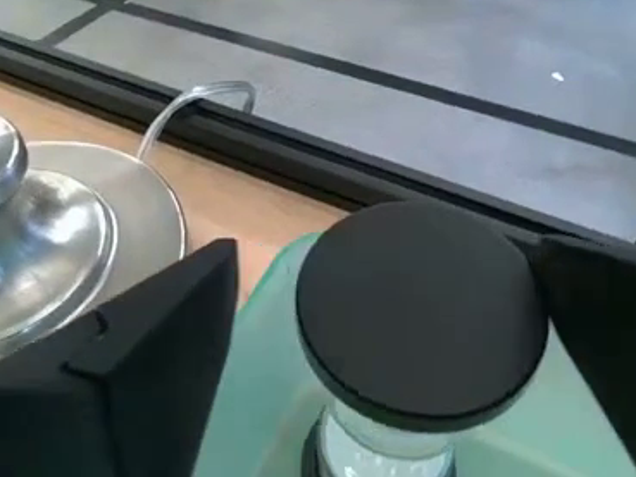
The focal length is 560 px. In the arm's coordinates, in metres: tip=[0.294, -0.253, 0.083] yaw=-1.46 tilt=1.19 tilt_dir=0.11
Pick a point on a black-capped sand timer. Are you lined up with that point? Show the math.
Black-capped sand timer: at (419, 309)
Spot straight below the gripper: (396, 263)
Offset right in the image ≈ 0.004 m
Offset up in the image ≈ -0.010 m
Image right, in the arm's axes = (cos(yaw), sin(yaw)) = (cos(-1.46), sin(-1.46)) = (0.111, -0.994)
Image up, in the arm's axes = (-sin(yaw), cos(yaw)) = (0.994, 0.111)
Move = offset right * image right + offset up * image up = 0.004 * (0.111, -0.994) + (-0.010) * (0.994, 0.111) = (-0.009, -0.005) m
New position = tip + move = (0.294, -0.253) + (-0.009, -0.005) = (0.285, -0.258) m
Distance to move = sqrt((-0.009)^2 + (-0.005)^2) = 0.010 m
Lined up (within 0.02 m)? 0.010 < 0.02, so yes
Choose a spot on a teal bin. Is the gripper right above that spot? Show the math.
Teal bin: at (548, 439)
Spot straight below the gripper: (396, 263)
Offset right in the image ≈ 0.057 m
Offset up in the image ≈ 0.006 m (measured parallel to the ground, though from here the point appears below the landing spot)
Image right, in the arm's axes = (cos(yaw), sin(yaw)) = (cos(-1.46), sin(-1.46)) = (0.111, -0.994)
Image up, in the arm's axes = (-sin(yaw), cos(yaw)) = (0.994, 0.111)
Move = offset right * image right + offset up * image up = 0.057 * (0.111, -0.994) + 0.006 * (0.994, 0.111) = (0.012, -0.056) m
New position = tip + move = (0.294, -0.253) + (0.012, -0.056) = (0.306, -0.309) m
Distance to move = sqrt(0.012^2 + (-0.056)^2) = 0.057 m
Lined up (within 0.02 m)? 0.057 >= 0.02, so no
